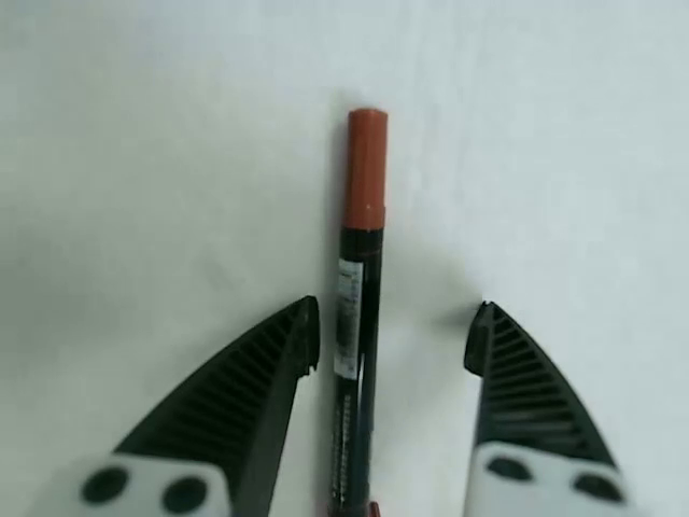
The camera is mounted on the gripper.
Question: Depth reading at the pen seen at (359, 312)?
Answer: 142 mm

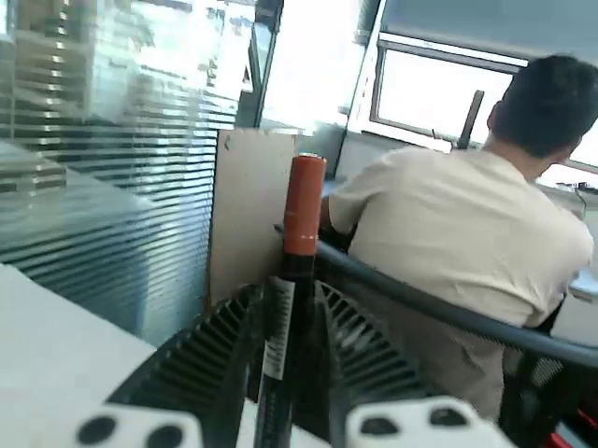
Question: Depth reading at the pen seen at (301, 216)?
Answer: 126 mm

